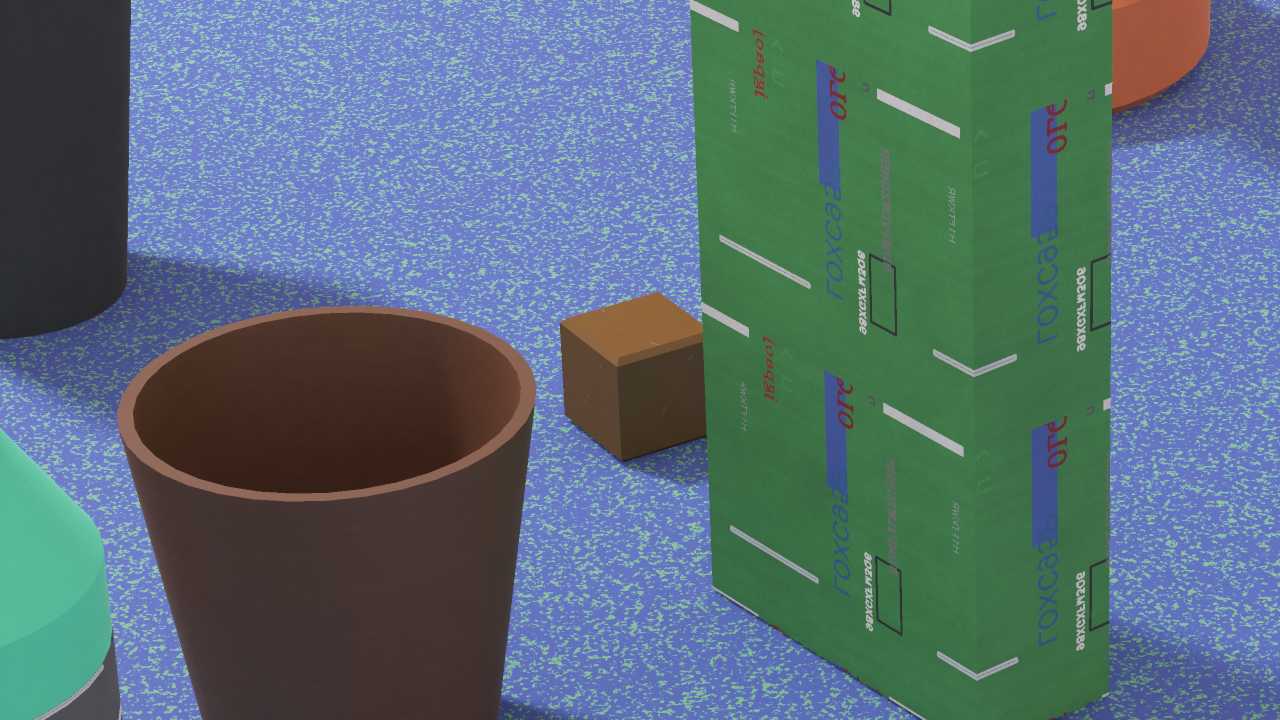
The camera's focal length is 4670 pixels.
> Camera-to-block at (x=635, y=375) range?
1019 millimetres
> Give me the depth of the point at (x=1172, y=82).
1188 millimetres
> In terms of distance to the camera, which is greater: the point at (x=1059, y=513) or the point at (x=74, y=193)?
the point at (x=74, y=193)
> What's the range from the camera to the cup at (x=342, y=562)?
867 millimetres
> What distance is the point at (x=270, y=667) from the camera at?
884 millimetres
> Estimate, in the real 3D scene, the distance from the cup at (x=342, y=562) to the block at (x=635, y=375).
165 millimetres
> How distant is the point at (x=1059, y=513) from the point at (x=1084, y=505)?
6 millimetres
